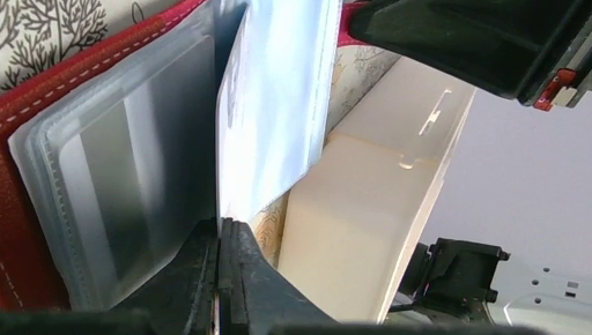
Query: The spot at (508, 19) vs the spot at (208, 128): is the first one farther from the camera? Return a boolean.
Result: true
Query: What's the distance from my viewpoint to the spot at (132, 169)?
Result: approx. 10.8 cm
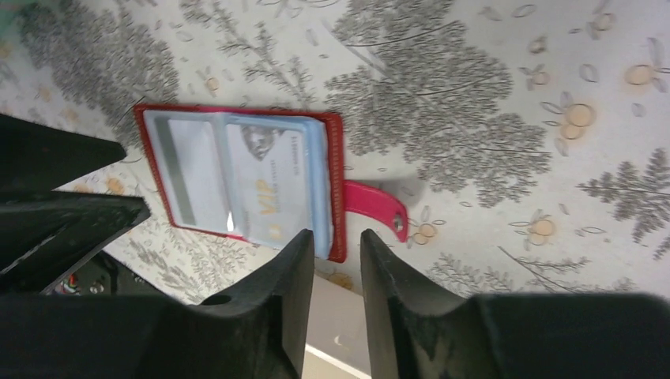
Query: The spot at (64, 335) vs the spot at (462, 73): is the first one farther from the camera? Return a boolean.
Result: false
Query: What's the distance from my viewpoint to the spot at (279, 148)?
Result: approx. 20.6 cm
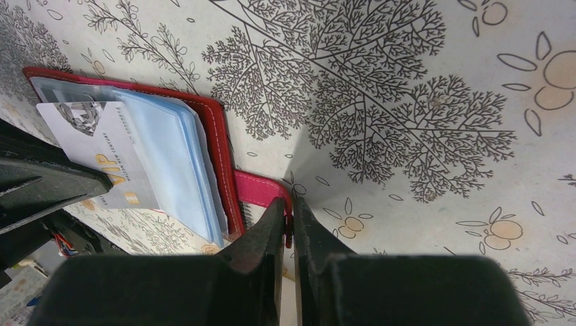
Query: The spot at (171, 310) vs the spot at (497, 29): is the first one farther from the camera? Return a boolean.
Result: false
Query: What's the distance from my viewpoint to the spot at (555, 15)?
Result: approx. 7.2 cm
